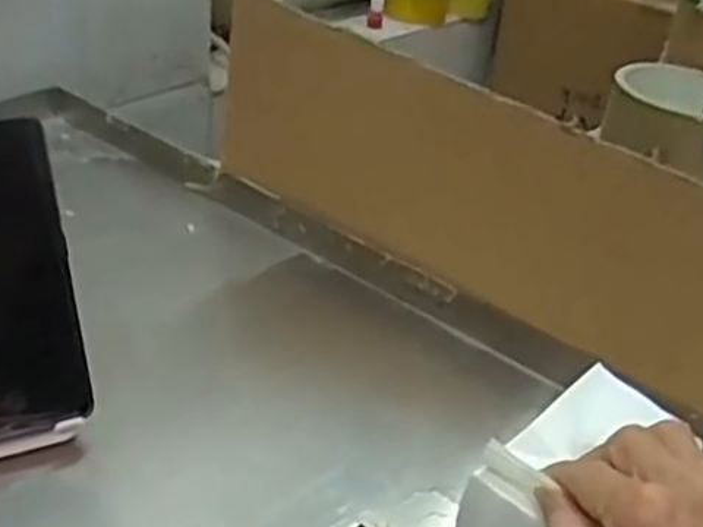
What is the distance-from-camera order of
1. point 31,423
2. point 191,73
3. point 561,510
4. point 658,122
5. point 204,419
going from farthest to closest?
point 191,73, point 658,122, point 204,419, point 31,423, point 561,510

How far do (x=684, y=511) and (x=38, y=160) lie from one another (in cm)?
34.6

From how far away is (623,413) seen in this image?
447mm

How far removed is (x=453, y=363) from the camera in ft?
1.997

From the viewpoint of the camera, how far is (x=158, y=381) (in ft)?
1.887

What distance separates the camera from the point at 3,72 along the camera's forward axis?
0.807 meters

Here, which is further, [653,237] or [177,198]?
[177,198]

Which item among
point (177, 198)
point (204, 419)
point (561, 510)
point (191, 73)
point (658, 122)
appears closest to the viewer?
point (561, 510)

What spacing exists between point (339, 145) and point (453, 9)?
76.2 centimetres

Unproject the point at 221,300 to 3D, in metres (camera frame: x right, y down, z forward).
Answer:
(-0.089, 0.026, 0.646)

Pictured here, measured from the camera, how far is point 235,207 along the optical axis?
2.405ft

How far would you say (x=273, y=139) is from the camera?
2.248 feet

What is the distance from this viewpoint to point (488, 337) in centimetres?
60.9

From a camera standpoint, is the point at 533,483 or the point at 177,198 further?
the point at 177,198

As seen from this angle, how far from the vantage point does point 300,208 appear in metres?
0.691

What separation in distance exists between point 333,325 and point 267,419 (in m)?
0.108

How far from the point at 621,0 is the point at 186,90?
23.90 inches

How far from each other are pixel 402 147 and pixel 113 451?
0.273 m

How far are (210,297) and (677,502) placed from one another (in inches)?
15.16

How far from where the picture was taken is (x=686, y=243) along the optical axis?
1.644 feet

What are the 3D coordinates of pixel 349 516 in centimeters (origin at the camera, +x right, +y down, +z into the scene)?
(-0.1, 13.2, 48.3)

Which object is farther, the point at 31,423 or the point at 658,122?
the point at 658,122

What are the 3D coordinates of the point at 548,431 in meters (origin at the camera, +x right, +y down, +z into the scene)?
(0.095, 0.081, 0.441)
